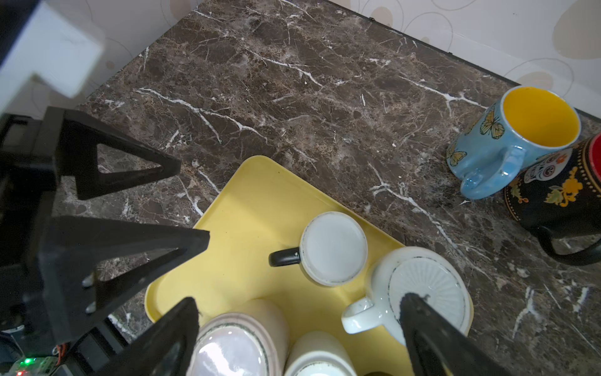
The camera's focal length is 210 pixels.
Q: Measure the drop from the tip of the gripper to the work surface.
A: 22.2 centimeters
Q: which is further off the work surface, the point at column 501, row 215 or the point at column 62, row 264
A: the point at column 62, row 264
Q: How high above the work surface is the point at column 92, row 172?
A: 18.1 centimeters
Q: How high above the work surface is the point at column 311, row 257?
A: 10.4 centimeters
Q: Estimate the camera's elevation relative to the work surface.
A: 32.8 centimeters
